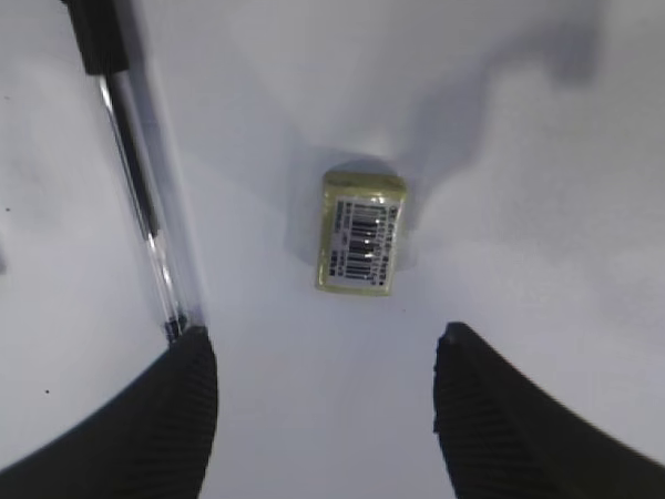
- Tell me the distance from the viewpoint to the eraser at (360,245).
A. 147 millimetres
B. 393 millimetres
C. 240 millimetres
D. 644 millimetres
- A
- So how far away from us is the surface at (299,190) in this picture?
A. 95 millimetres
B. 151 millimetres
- B
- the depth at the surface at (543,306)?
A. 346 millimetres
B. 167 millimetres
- B
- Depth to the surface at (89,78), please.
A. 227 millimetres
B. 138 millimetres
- B
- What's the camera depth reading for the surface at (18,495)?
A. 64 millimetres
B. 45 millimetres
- A
